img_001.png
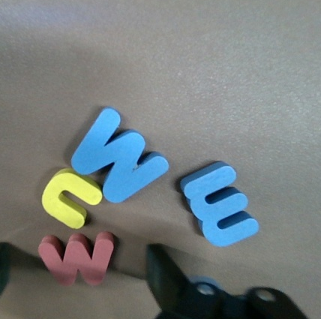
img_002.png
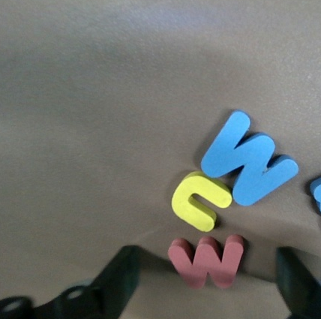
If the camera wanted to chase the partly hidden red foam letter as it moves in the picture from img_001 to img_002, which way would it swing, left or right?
Right.
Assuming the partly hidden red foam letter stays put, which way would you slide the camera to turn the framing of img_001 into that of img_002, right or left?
Left.
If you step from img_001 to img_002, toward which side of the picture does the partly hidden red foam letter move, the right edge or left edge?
Right edge.
